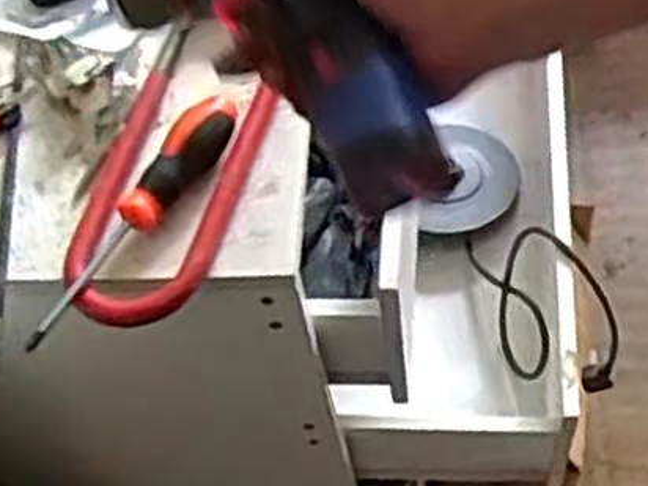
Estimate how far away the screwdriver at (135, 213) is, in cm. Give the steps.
Edge pixels: (212, 95), (32, 351)
True size across the line of sight ≈ 18.9 cm
Size in the image = √((212 − 32)² + (351 − 95)²) = 313 px
Focal length ≈ 1130 px
Depth = focal length × true size ÷ size in the image = 1130 × 18.9 ÷ 313 = 68.2 cm
